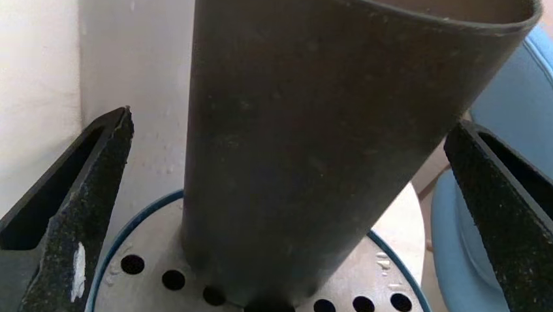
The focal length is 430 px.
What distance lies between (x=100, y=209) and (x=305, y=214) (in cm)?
4.9

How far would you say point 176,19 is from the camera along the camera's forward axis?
0.449ft

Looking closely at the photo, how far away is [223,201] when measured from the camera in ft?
0.374

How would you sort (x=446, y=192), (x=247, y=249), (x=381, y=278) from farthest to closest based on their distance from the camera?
1. (x=446, y=192)
2. (x=381, y=278)
3. (x=247, y=249)

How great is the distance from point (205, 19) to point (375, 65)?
0.037m

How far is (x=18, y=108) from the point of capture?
0.305 ft

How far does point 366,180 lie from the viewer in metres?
0.098

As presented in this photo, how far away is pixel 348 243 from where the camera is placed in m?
0.126

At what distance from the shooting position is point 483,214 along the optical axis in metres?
0.106

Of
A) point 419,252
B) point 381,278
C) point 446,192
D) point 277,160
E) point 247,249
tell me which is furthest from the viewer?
point 446,192

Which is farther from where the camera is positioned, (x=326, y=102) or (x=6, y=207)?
(x=6, y=207)

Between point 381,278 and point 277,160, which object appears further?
point 381,278

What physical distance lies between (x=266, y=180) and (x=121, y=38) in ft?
0.176

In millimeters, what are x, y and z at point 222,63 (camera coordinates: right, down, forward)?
(-11, -19, 87)

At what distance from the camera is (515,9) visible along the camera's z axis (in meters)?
0.103

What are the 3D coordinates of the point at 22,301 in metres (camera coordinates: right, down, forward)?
(-0.041, 0.023, 0.067)

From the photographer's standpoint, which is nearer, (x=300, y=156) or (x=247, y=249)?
(x=300, y=156)

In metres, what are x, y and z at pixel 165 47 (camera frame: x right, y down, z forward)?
(-0.036, -0.035, 0.137)

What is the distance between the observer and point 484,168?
0.348 ft

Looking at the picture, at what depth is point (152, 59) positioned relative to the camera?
0.431ft

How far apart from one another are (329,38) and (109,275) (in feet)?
0.364

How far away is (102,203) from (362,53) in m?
0.070

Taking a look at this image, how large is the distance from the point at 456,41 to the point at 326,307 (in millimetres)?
118
